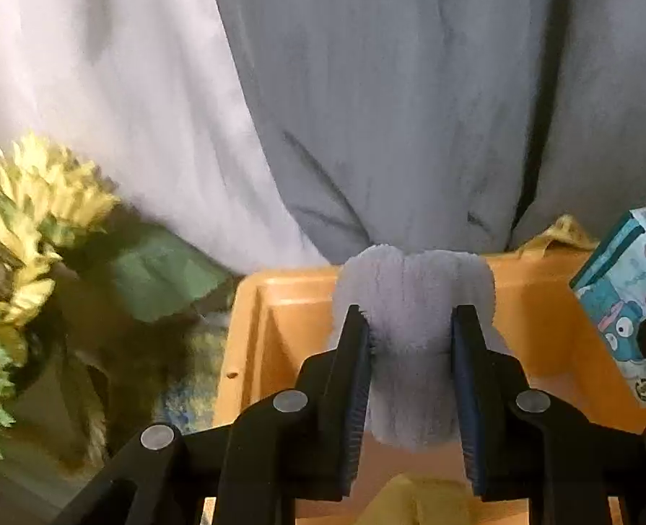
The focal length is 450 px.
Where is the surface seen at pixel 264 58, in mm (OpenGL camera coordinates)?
(-43, 131, -269)

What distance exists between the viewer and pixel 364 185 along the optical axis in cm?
29.2

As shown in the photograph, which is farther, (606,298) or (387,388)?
(606,298)

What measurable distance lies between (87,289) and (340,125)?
19.9 cm

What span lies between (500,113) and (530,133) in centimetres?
3.2

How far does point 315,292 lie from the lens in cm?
30.7

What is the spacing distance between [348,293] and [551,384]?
0.319 meters

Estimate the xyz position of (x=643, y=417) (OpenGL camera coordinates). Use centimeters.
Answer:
(22.3, -12.4, -24.7)

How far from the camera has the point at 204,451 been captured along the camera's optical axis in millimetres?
76

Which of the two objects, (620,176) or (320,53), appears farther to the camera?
(620,176)

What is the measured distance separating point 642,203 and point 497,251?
0.131 metres

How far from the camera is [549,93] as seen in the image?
0.860ft

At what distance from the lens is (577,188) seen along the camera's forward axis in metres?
0.279

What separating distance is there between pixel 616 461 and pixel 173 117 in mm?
319

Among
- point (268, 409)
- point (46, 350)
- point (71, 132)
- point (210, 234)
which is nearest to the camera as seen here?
point (268, 409)

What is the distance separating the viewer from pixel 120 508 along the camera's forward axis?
60 mm

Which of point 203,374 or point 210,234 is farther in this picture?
point 203,374

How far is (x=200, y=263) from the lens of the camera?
31.9 cm

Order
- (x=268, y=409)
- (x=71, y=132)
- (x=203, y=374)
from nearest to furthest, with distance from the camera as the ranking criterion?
(x=268, y=409) < (x=71, y=132) < (x=203, y=374)

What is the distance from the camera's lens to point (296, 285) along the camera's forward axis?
0.307 m

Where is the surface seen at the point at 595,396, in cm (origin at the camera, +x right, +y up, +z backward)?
(22.5, -12.4, -31.8)

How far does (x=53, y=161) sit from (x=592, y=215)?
380mm

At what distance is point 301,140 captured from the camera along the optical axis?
30.1 centimetres
